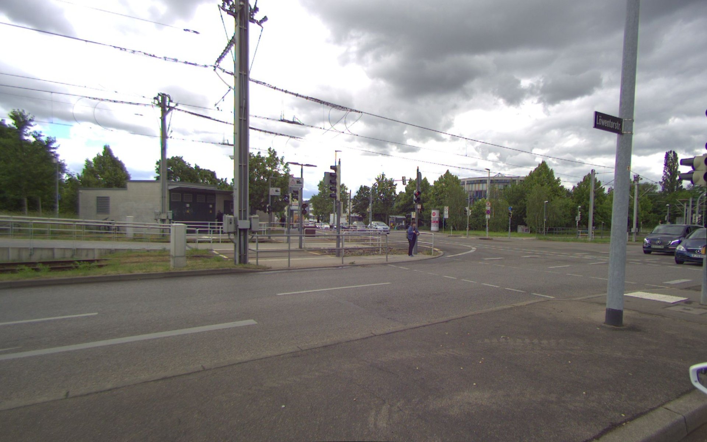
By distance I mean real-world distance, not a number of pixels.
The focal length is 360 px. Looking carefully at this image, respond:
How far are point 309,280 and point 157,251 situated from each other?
8.58 meters

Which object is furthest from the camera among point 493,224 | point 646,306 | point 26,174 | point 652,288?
point 493,224

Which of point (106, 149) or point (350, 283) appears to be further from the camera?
point (106, 149)

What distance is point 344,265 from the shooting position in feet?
38.0

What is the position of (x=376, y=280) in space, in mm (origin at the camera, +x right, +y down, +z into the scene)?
(501, 1336, 8888)

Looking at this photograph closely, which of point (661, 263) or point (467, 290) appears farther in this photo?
point (661, 263)

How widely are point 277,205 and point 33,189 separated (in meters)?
17.5

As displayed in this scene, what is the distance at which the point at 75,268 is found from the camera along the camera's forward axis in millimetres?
9156

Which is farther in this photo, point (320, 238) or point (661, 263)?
point (320, 238)

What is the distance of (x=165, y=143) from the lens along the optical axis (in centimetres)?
2226

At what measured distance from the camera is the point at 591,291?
7.88m

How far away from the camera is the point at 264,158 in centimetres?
3252

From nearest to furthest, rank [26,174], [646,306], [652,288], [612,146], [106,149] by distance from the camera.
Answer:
[612,146] → [646,306] → [652,288] → [26,174] → [106,149]

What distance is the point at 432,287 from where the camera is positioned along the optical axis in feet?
26.6

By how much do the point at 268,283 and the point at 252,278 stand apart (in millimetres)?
841

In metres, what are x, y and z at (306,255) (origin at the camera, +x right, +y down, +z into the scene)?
(-1.98, 1.20, 14.41)

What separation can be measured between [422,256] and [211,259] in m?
8.18

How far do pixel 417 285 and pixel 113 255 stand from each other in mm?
10993

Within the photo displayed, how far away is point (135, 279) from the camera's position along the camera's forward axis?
8.49 meters

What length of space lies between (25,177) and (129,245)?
56.0ft

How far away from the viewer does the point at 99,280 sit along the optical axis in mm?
8182

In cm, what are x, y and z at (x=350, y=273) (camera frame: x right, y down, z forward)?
(-16, 131, 991)

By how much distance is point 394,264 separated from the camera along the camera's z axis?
1212 centimetres
